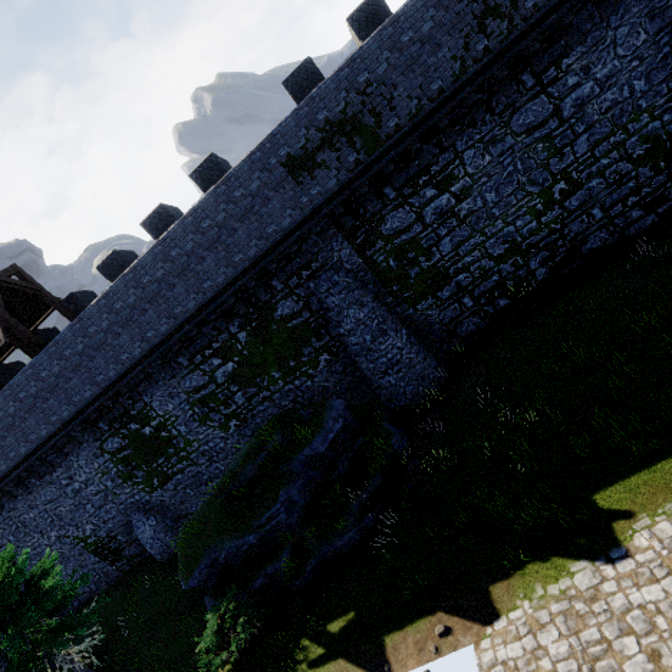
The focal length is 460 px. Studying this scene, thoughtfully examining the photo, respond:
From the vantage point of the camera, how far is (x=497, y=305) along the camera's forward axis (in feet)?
57.3

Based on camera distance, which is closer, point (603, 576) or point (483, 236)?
point (603, 576)

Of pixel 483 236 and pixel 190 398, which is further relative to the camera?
pixel 190 398

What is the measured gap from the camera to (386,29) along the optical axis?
13162 mm

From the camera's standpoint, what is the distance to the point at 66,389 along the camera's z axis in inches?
697

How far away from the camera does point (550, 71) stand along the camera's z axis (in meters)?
14.3

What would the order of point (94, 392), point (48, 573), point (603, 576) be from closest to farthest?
point (603, 576), point (48, 573), point (94, 392)

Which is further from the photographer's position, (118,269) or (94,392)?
(118,269)

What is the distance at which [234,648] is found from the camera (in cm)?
1243

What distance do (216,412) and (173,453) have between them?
3060mm

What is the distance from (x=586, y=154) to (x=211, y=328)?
14.0m

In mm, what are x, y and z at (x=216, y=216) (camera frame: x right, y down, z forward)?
(-3963, -3883, 15086)

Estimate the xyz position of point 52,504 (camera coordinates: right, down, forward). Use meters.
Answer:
(-13.61, 8.09, 21.00)

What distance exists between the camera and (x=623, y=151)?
50.3 feet

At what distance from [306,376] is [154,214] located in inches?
365

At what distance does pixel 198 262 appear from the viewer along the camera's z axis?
1572cm

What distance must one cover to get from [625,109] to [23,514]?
29283 mm

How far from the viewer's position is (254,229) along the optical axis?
50.3 ft

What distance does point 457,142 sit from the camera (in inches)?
589

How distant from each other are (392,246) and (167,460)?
1347 centimetres

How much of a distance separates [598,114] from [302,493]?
15.0 m

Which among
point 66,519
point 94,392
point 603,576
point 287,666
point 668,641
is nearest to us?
point 668,641

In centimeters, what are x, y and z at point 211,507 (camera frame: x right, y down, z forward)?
(-464, 638, 1650)
